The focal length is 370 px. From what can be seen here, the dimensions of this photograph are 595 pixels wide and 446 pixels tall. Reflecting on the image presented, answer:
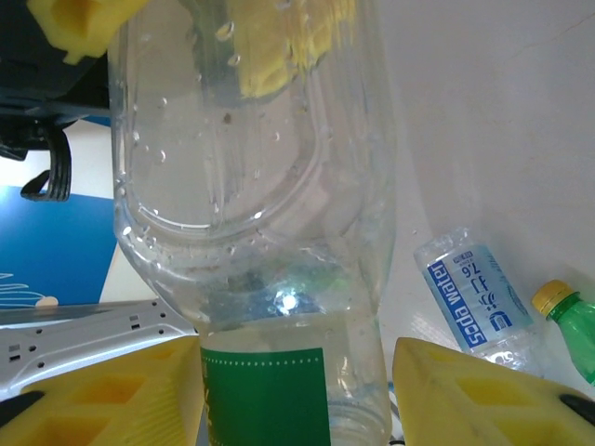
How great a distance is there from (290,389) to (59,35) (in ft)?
0.279

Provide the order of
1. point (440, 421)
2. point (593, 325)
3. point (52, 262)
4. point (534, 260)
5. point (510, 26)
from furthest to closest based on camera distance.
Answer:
point (52, 262) → point (510, 26) → point (534, 260) → point (593, 325) → point (440, 421)

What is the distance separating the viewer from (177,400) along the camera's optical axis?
70 mm

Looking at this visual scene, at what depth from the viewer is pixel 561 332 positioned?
28.2cm

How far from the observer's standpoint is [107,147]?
1.900ft

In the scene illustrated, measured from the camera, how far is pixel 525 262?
32.5 centimetres

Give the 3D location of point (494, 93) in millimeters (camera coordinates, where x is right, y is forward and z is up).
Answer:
(196, 358, 128)

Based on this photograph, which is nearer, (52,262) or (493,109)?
(493,109)

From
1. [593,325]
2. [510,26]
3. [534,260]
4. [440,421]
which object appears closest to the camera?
[440,421]

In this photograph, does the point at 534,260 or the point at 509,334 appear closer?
the point at 509,334

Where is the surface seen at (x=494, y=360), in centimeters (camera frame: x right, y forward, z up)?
(15.8, 28.8, -10.9)

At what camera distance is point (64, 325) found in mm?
365

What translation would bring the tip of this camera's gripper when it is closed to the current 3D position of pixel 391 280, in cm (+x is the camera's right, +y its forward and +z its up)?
(10.8, 32.3, -3.2)

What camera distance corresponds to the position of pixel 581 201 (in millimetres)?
302

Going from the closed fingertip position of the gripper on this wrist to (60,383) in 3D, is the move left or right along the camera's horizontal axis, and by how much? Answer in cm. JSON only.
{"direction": "left", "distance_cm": 4.5}

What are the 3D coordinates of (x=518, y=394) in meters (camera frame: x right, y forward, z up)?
(0.040, 0.065, -0.031)

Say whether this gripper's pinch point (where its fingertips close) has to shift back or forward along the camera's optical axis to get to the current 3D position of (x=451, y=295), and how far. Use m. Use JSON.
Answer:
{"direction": "forward", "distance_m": 0.220}

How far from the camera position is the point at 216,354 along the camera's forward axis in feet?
0.251

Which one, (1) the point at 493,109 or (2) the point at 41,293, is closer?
(1) the point at 493,109

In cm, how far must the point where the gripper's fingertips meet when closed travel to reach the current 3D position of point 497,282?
26.3

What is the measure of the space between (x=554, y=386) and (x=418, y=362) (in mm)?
24

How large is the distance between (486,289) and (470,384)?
0.257m

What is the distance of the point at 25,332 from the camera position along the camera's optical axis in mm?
349

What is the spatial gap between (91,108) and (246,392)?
3.75 inches

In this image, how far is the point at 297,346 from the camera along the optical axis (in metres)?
0.075

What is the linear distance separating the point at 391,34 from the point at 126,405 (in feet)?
1.615

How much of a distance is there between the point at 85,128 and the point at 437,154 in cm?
49.9
